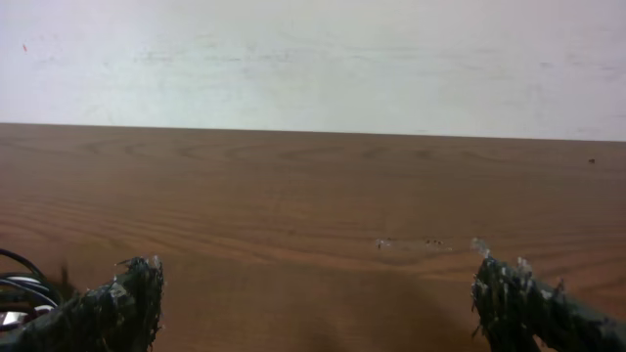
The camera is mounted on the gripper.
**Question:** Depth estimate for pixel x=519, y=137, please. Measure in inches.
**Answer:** 22.6 inches, roughly.

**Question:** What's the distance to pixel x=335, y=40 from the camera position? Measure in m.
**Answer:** Maybe 0.545 meters.

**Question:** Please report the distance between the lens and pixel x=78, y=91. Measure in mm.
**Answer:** I'd say 676 millimeters.

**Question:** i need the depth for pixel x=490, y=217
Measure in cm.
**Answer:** Estimated at 38.5 centimeters.

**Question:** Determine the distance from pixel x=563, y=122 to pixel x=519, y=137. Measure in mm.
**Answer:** Roughly 70 millimeters in a straight line.

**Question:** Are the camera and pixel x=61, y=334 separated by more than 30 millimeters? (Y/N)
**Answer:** Y

